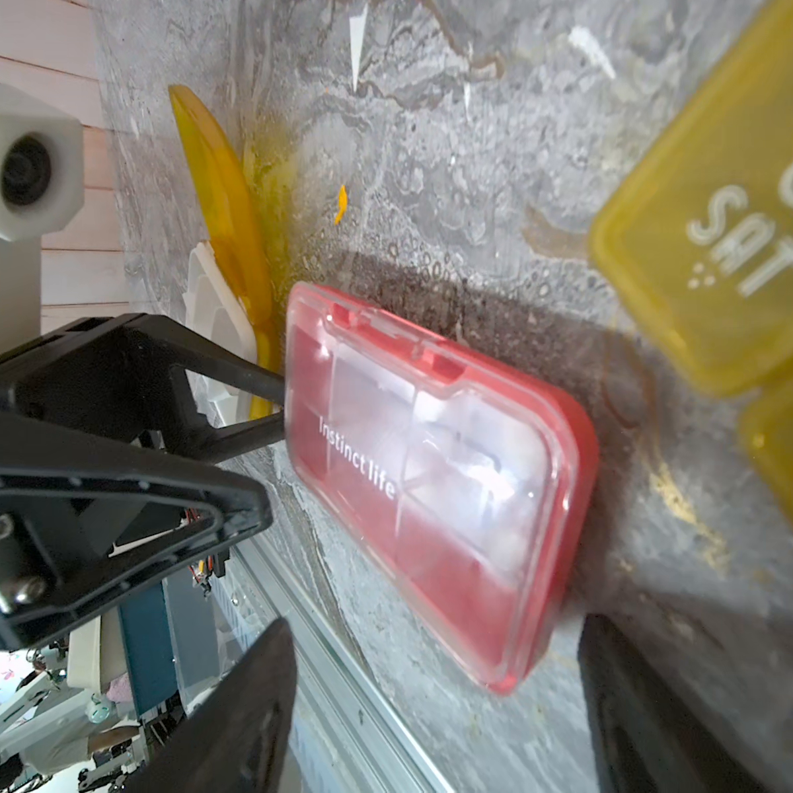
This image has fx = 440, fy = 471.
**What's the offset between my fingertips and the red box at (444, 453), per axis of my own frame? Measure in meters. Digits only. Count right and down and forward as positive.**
[-0.001, -0.032, 0.021]

